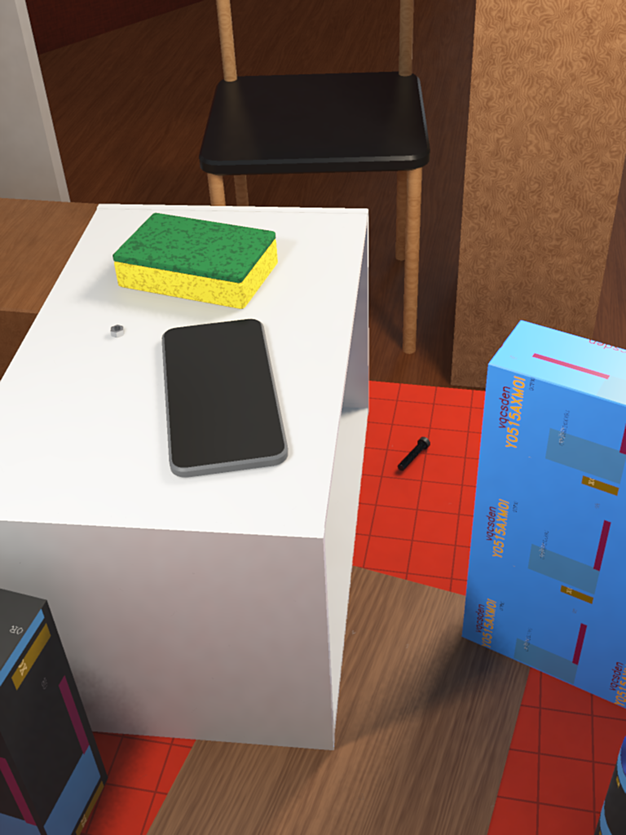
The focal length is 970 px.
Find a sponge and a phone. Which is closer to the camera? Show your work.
Sponge: at (196, 259), depth: about 75.6 cm
Phone: at (221, 399), depth: about 66.1 cm
Comparison: 66.1 < 75.6
Closer: phone
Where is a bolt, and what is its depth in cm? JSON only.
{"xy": [414, 452], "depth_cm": 95.4}
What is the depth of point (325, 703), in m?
0.685
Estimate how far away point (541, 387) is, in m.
0.602
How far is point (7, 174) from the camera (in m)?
2.193
